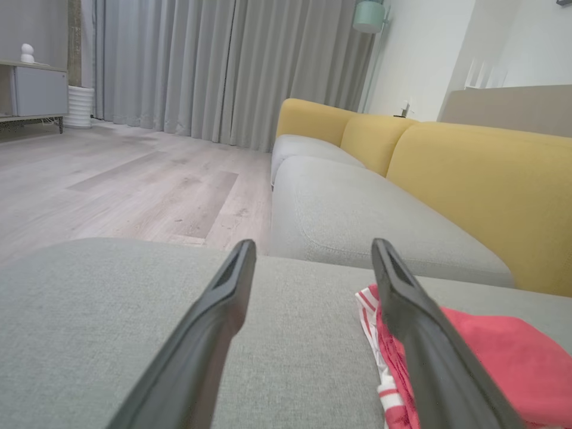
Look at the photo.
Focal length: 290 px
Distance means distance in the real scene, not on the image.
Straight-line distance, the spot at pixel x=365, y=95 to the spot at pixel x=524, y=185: 293 cm.
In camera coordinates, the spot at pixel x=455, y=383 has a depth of 5 cm.
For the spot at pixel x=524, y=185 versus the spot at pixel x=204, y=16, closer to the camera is the spot at pixel x=524, y=185.
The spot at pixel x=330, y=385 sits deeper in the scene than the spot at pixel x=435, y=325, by 16 cm.
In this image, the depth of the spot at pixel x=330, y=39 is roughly 329 cm.
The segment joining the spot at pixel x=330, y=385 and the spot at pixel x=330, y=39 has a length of 376 cm.
